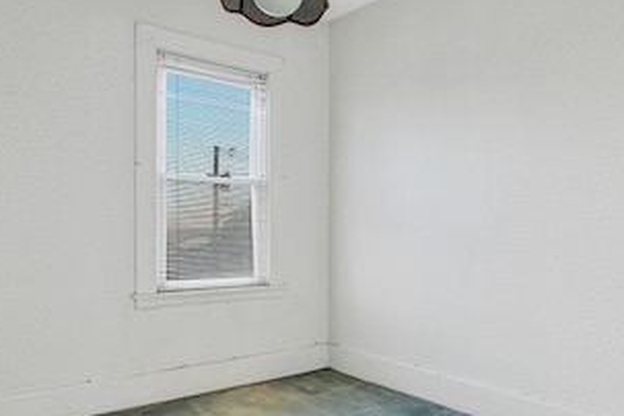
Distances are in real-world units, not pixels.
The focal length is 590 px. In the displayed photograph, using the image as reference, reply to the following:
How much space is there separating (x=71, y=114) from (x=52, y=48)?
40 centimetres

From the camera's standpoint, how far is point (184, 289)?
14.2 feet

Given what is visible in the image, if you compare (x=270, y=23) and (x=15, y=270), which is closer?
(x=270, y=23)

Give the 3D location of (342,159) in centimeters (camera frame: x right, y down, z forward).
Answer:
(28, -40, 488)

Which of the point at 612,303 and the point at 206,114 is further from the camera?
the point at 206,114

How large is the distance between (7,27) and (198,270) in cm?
193

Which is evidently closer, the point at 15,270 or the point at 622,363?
the point at 622,363

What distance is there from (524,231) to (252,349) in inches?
90.4

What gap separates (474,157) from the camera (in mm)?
3735

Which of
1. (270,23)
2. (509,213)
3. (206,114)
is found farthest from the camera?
(206,114)

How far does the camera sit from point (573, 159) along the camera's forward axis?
10.3ft

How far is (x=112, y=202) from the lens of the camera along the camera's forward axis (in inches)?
159

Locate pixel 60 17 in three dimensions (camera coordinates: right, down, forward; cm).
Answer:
(-153, -117, 391)

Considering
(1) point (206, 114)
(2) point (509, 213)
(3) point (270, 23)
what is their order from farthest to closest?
(1) point (206, 114) → (2) point (509, 213) → (3) point (270, 23)

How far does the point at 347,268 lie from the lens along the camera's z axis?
481 cm

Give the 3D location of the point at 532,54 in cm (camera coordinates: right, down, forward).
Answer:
(131, -91, 338)

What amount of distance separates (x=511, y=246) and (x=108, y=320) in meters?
2.64

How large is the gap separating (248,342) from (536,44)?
2.95m

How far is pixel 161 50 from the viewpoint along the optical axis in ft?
13.9

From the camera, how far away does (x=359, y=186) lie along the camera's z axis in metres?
4.71

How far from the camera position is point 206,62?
4446 mm

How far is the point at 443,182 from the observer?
396 cm

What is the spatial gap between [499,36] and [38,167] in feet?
9.66
